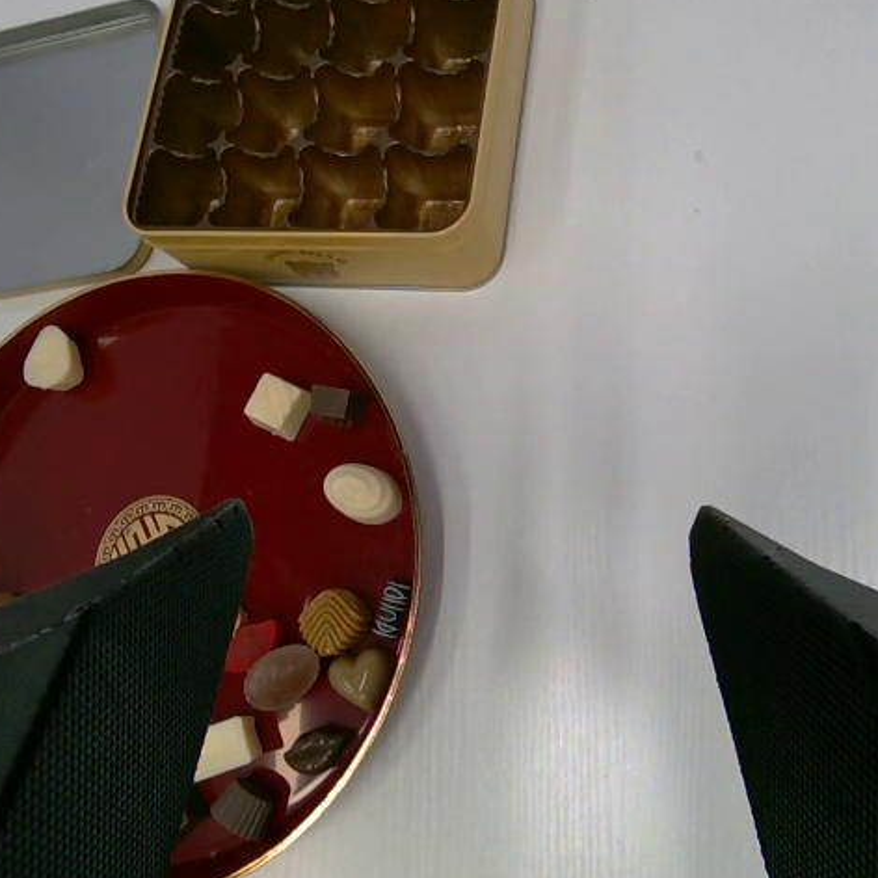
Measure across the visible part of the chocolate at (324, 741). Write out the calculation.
Real size ≈ 2.7 cm
Endpoints: (297, 770), (341, 725)
Size in the image = √((341 − 297)² + (770 − 725)²) = 63 px
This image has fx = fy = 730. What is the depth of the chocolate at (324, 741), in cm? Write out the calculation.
Depth = focal length × real size / size in the image = 730 × 2.7 / 63 = 31.3 cm
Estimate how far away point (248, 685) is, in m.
0.32
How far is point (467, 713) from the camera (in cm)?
32.2
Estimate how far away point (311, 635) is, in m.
0.33
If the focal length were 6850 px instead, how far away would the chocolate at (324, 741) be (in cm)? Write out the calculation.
Depth = focal length × real size / size in the image = 6850 × 2.7 / 63 = 293.6 cm
